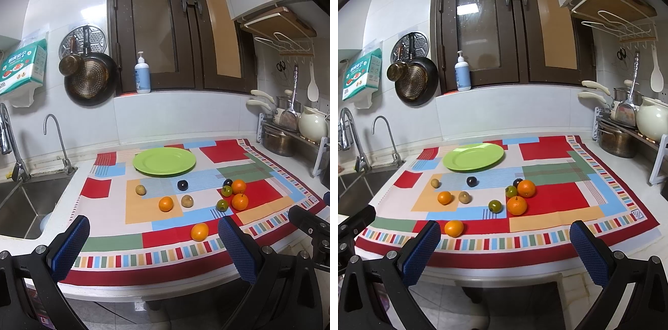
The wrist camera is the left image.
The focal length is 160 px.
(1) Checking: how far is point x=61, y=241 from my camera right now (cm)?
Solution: 6.4
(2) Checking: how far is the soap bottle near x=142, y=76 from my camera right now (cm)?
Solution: 54.7
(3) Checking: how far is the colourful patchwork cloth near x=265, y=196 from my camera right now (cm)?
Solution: 35.7
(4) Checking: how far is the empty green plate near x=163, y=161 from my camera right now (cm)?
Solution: 55.9
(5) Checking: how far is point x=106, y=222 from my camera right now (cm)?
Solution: 30.4
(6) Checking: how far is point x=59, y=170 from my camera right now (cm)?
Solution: 56.3
